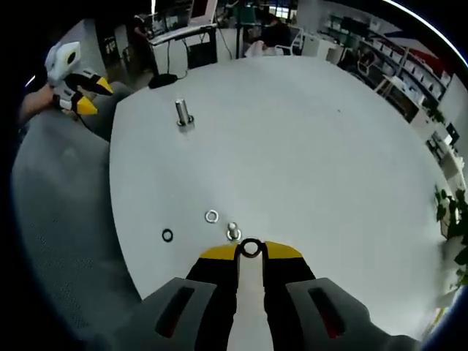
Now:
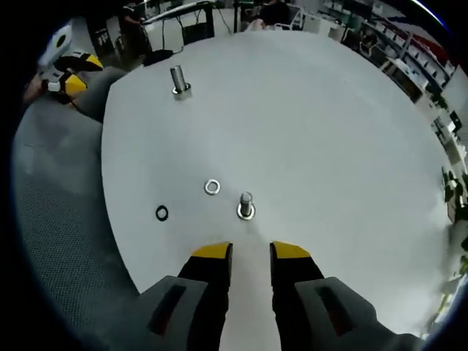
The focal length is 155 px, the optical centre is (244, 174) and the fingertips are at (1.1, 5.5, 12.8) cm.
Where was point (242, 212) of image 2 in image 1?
[231, 235]
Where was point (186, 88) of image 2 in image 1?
[190, 121]
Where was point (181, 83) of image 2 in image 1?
[185, 116]
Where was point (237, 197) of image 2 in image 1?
[226, 226]
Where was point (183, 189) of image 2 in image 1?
[186, 216]
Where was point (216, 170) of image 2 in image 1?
[216, 200]
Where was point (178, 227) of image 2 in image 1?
[181, 248]
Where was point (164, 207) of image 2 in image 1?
[169, 230]
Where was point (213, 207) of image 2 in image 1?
[212, 232]
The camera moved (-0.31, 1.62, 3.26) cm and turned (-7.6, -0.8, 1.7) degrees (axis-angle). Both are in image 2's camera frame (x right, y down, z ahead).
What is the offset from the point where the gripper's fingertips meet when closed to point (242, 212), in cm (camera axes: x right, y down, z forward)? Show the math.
Same point in image 1: (231, 235)
Lens distortion: small
With the camera's turn undone = (231, 235) rotated by (7.6, 0.8, -1.7) degrees = (235, 213)
Parallax in x = 235 - 242 = -7 px, too small to triangulate
Depth by eye ≈ 16.1 cm
Right of the camera = (x - centre x) * depth / focal length = (242 - 244) * 16.1 / 155 = -0.2 cm
Down from the camera = (y - centre y) * depth / focal length = (212 - 174) * 16.1 / 155 = 3.9 cm
From the fingertips = (right, down, depth) - fingertips = (-0.2, 3.9, 16.1) - (1.1, 5.5, 12.8) = (-1.3, -1.6, 3.3) cm
Would the fingertips close on that exact spot? no
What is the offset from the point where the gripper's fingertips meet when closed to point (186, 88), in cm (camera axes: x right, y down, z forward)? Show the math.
Same point in image 1: (190, 121)
Lens distortion: too large to triangulate
Depth by eye ≈ 23.7 cm
Right of the camera ≈ -10.5 cm
Down from the camera ≈ -15.7 cm
From the fingertips = (right, down, depth) - fingertips = (-10.5, -15.7, 23.7) - (1.1, 5.5, 12.8) = (-11.6, -21.2, 10.9) cm
Would the fingertips close on that exact spot? no
